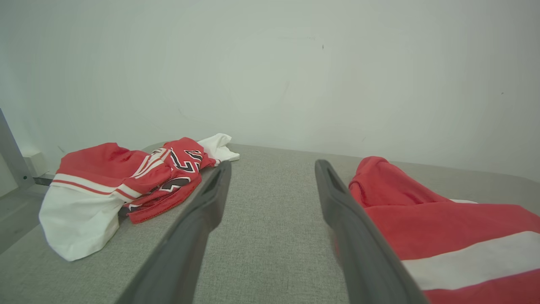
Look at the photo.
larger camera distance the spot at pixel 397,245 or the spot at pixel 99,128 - The spot at pixel 99,128.
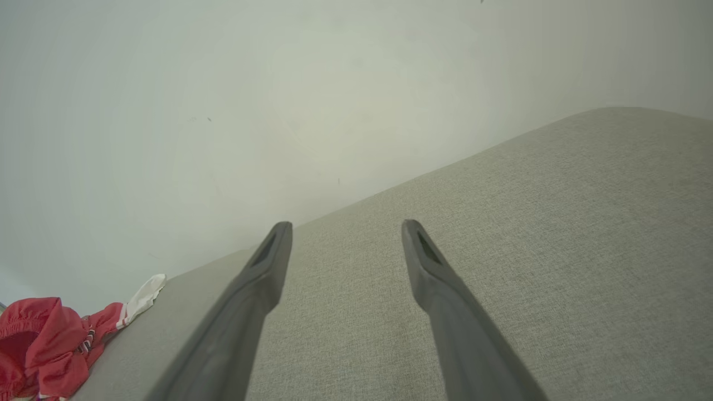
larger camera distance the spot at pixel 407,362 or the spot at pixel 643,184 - The spot at pixel 643,184.
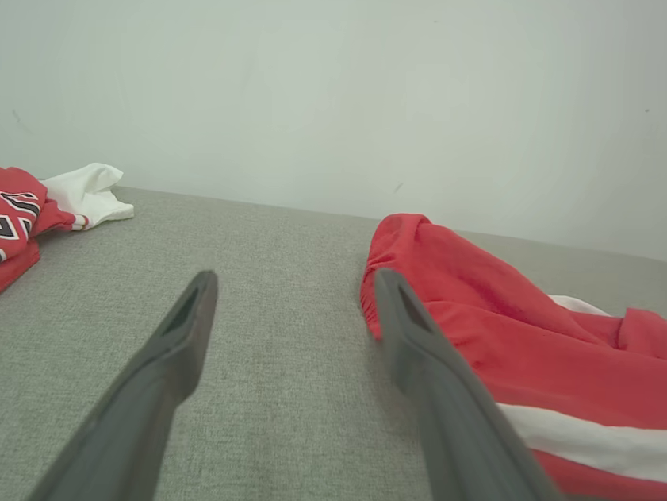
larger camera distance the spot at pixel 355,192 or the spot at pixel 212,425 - The spot at pixel 355,192.
